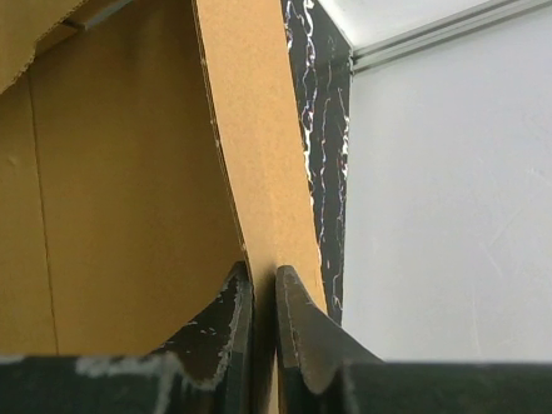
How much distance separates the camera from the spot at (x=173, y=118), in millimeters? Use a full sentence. Looking through the camera, the spot at (x=173, y=118) is about 179 mm away.
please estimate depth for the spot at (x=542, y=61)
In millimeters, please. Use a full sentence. From where the picture was taken, the spot at (x=542, y=61) is about 626 mm away.
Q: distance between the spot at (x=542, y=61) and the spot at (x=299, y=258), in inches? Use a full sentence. Between the spot at (x=542, y=61) and the spot at (x=299, y=258), the distance is 24.0 in.
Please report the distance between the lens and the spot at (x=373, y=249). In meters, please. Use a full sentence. The spot at (x=373, y=249) is at a depth of 0.640 m.
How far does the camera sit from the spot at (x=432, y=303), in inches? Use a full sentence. The z-distance from the camera to the spot at (x=432, y=303) is 22.7 in.
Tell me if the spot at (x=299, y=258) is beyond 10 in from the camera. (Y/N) N
